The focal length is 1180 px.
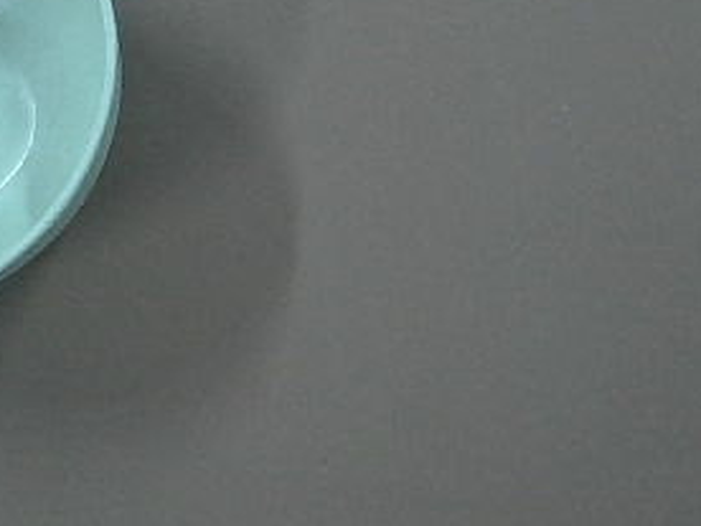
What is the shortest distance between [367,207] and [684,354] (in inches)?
3.82

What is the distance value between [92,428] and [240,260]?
6.6cm

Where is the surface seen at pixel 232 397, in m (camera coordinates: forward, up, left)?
(0.346, -0.039, 0.035)

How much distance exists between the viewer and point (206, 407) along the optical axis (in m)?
0.346

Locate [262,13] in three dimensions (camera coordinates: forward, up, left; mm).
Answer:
(365, 78, 27)

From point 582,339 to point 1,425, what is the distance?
17.2 centimetres

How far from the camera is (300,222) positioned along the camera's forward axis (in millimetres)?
353

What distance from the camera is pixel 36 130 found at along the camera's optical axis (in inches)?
14.08

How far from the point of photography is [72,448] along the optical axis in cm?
34.7

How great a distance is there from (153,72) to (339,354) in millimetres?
105

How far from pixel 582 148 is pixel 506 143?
2.2 centimetres

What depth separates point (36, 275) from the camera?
0.356 m

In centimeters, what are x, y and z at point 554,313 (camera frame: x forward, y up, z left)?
(34.4, -1.4, -5.7)

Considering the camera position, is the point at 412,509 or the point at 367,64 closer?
the point at 412,509

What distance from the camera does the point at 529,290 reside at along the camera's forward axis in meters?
0.345

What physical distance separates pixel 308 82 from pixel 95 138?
0.264 feet

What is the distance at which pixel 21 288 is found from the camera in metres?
0.356

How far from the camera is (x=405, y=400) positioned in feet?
1.125

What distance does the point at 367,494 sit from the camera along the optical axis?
1.113 feet
